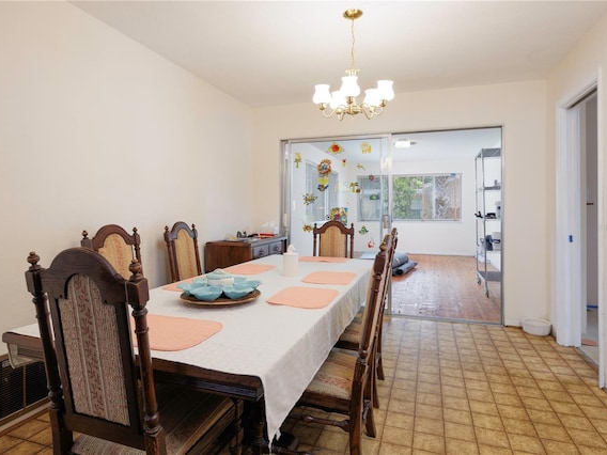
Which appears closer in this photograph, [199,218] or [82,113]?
[82,113]

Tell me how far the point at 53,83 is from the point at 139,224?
111 centimetres

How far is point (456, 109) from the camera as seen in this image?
398cm

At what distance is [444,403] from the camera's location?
2.31m

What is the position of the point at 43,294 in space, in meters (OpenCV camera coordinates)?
(-0.79, 0.20, 1.11)

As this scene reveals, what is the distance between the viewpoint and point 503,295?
388 cm

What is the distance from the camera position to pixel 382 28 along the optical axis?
2.64 m

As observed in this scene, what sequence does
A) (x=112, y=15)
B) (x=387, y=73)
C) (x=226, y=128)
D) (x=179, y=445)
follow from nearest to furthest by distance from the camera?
(x=179, y=445) < (x=112, y=15) < (x=387, y=73) < (x=226, y=128)

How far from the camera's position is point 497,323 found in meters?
3.93

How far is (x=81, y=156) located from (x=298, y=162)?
269 cm

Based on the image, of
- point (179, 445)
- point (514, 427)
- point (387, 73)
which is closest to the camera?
point (179, 445)

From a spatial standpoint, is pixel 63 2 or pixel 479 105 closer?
pixel 63 2

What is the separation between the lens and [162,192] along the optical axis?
124 inches

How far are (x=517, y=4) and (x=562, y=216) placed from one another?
1.85m

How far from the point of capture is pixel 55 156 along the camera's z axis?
222cm

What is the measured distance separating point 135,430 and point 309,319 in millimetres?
713

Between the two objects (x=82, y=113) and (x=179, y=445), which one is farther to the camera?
(x=82, y=113)

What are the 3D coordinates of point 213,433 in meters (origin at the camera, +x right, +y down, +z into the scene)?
(-0.32, 0.72, 1.30)

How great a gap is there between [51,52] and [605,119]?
3.50 metres

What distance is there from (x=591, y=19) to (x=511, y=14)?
1.95 ft

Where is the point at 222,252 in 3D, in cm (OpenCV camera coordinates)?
(-80, 25, 366)

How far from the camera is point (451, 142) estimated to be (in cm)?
703

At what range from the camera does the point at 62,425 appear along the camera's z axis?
1.17m
